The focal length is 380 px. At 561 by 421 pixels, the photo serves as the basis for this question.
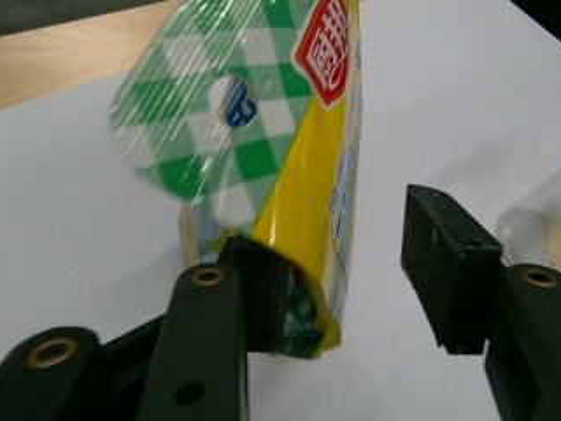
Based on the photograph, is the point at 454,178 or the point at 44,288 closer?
the point at 44,288

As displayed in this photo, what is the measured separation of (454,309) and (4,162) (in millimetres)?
263

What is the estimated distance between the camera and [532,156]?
13.06 inches

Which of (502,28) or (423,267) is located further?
(502,28)

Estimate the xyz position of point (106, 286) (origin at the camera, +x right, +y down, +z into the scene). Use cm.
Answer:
(-9.4, 4.1, 21.3)

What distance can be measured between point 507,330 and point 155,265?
0.192 meters

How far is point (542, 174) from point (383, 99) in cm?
16.0

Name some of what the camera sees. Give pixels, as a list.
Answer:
- upright pouch [290,165]

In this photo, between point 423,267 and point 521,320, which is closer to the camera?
point 521,320

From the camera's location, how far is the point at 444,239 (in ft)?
0.259

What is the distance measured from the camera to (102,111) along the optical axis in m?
0.270

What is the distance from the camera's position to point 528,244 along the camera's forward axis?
0.255 metres

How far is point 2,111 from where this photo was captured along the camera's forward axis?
25.8 cm

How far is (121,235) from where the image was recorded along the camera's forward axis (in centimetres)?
22.9

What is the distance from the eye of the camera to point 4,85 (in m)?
0.283

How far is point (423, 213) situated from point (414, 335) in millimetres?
166

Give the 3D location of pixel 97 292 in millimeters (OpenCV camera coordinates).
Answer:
(-97, 44, 211)

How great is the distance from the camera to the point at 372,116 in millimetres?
317
